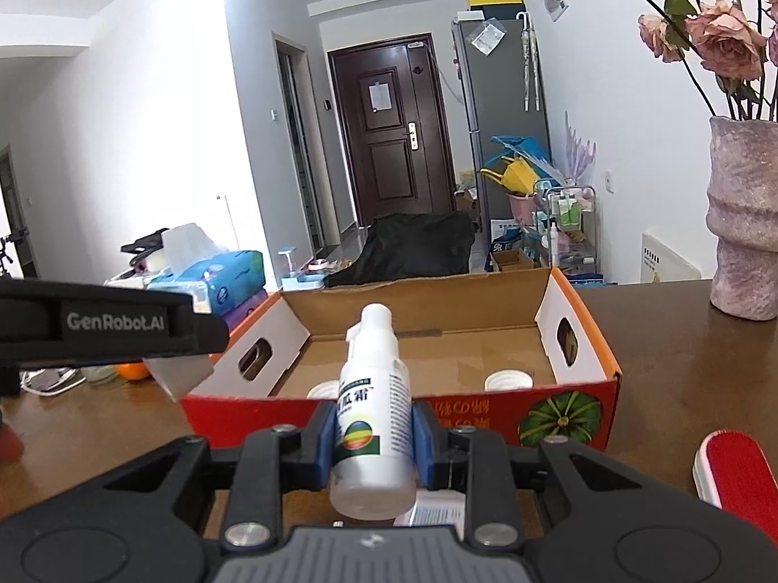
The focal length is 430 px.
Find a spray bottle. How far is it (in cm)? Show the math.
Location: (373, 407)
Opposite edges: (336, 410), (411, 414)
Size in pixels = √((411 - 336)² + (414 - 410)²) = 75 px
Actual size ≈ 2.4 cm
Depth = focal length × actual size / size in pixels = 430 × 2.4 / 75 = 13.8 cm
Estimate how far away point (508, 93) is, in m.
2.54
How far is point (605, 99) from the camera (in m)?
1.41
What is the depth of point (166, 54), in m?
2.35
